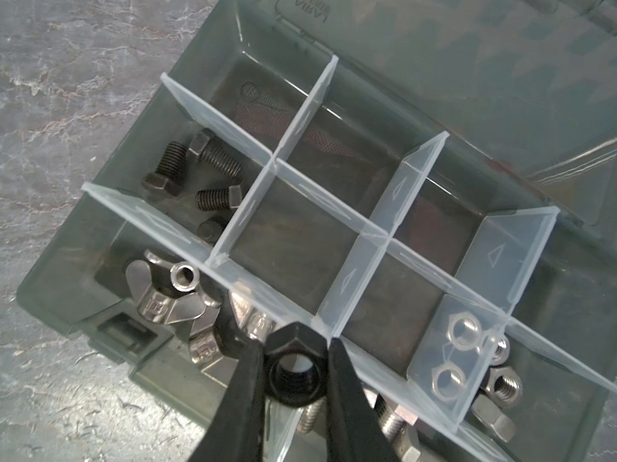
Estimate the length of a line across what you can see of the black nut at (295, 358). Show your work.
Actual span ≈ 2.3 cm
Opposite edges: (295, 322), (295, 407)
Span in pixels = 407 - 322 = 85 px
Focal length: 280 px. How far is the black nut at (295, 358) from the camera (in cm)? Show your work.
Distance = focal length × actual span / span in pixels = 280 × 2.3 / 85 = 7.6 cm
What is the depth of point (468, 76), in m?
0.220
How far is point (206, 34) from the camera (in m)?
0.167
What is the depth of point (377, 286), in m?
0.198
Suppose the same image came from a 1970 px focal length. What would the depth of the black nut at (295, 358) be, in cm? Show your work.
Distance = focal length × actual span / span in pixels = 1970 × 2.3 / 85 = 53.3 cm
